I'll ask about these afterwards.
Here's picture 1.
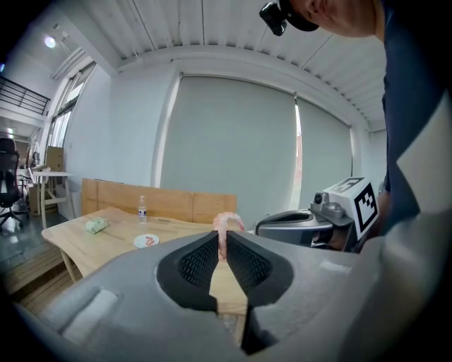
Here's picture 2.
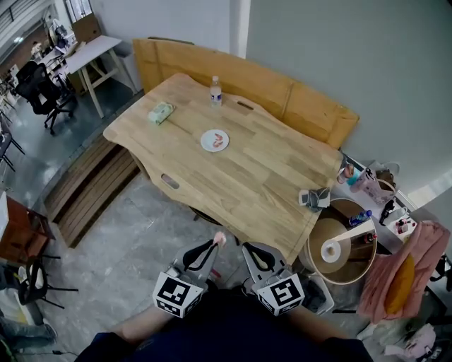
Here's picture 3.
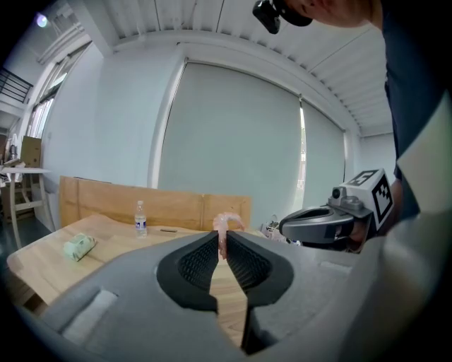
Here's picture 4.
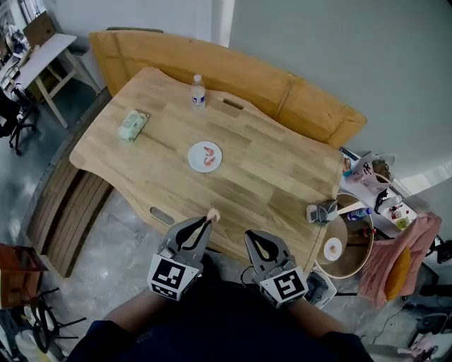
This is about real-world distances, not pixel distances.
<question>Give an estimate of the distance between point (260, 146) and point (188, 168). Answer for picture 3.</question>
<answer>2.8 ft</answer>
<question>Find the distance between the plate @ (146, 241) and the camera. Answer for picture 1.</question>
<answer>1.7 ft</answer>
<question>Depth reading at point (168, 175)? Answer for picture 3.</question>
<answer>3.1 ft</answer>
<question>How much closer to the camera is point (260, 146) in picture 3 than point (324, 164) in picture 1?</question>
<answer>0.7 ft</answer>
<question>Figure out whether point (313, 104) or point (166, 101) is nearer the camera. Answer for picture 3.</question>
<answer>point (166, 101)</answer>
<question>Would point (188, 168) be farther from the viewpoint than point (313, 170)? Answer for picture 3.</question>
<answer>nope</answer>
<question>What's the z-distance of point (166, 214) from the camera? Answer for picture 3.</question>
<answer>2.4 ft</answer>
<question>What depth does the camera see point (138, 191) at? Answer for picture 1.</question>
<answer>2.9 ft</answer>
